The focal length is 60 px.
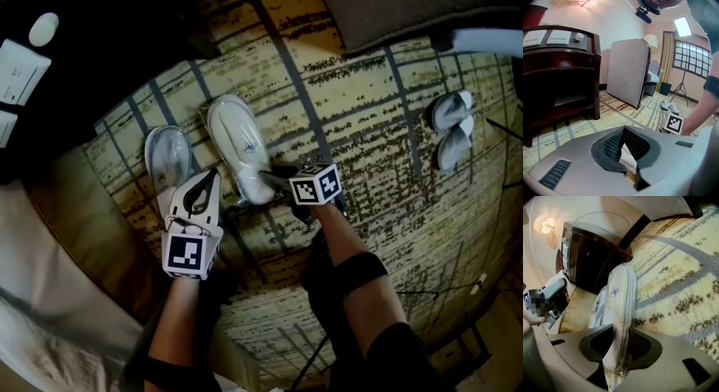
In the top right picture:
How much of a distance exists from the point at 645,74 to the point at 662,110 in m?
0.458

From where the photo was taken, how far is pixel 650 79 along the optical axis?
0.459 metres

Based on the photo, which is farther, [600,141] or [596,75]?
[596,75]

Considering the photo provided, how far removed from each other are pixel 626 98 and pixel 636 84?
0.642ft

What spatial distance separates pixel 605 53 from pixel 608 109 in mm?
796

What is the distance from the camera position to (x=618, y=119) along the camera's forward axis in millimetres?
396

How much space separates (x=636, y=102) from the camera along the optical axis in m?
0.526

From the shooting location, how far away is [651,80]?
0.487 metres

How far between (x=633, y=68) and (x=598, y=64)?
1.054 feet

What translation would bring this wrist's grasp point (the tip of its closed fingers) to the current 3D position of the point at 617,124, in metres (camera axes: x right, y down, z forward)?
(-0.037, 0.117, 0.242)

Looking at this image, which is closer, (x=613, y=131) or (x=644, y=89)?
(x=613, y=131)

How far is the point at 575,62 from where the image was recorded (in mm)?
175

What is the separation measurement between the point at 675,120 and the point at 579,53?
1.470ft

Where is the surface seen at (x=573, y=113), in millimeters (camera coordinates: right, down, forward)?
(-231, 78, 234)

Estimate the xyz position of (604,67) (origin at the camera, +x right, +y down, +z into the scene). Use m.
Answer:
(-0.258, -0.465, 0.814)

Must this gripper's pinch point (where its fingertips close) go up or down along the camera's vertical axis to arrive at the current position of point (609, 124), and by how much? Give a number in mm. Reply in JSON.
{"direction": "down", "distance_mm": 114}

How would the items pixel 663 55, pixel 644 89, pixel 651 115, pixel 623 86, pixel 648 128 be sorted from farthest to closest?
pixel 663 55 → pixel 644 89 → pixel 623 86 → pixel 651 115 → pixel 648 128

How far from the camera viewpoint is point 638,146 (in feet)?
0.211

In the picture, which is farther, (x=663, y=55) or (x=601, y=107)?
(x=663, y=55)

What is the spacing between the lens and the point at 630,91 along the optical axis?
54.0cm

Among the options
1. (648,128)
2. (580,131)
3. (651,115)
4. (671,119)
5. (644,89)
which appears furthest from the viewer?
(644,89)

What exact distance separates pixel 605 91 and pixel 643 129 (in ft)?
2.865

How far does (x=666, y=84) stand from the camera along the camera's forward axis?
3.989 feet

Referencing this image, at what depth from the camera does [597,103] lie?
32.3 cm

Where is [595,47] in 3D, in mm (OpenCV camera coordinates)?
(-126, -240, 211)

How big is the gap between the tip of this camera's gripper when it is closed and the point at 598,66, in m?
0.273

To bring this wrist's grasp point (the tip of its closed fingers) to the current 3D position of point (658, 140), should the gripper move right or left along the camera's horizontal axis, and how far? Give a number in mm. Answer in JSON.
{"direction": "right", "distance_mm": 30}
